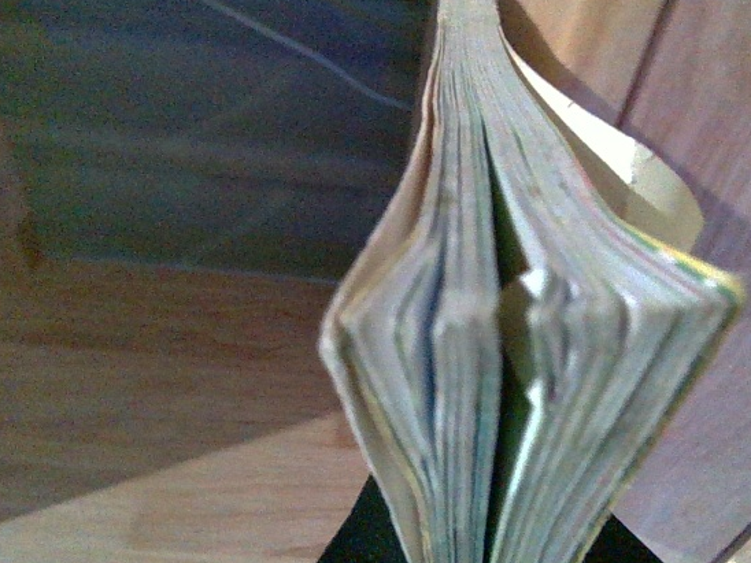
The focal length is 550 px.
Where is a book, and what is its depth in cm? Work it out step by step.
Pixel: (522, 323)
Opposite edges: (363, 251), (709, 356)
Size in the image = √((709 - 363)² + (356 - 251)²) = 362 px
Physical size ≈ 3.9 cm
Distance from the camera = focal length · physical size / size in the image = 550 · 3.9 / 362 = 5.9 cm
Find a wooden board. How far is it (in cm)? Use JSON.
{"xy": [742, 100], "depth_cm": 12.7}
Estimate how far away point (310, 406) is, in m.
0.381
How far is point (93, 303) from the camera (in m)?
0.425
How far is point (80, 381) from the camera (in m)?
0.364
